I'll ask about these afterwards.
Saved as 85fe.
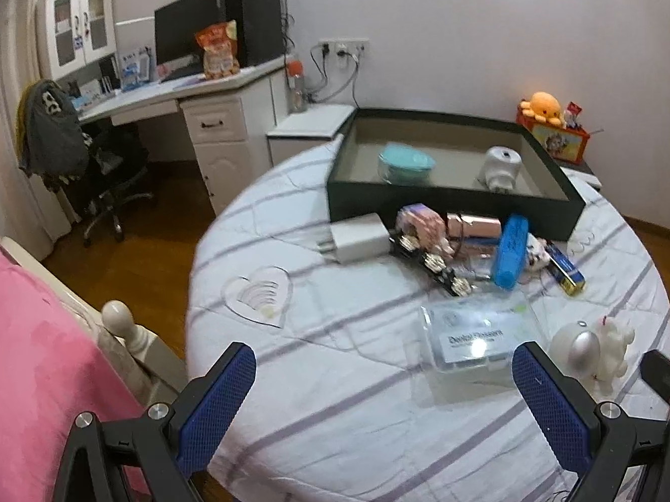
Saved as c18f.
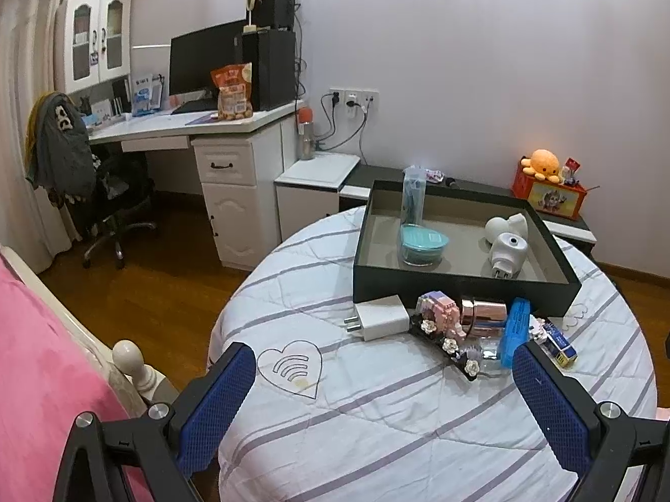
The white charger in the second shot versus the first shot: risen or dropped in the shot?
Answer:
Dropped.
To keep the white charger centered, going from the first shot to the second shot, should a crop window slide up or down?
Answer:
Down.
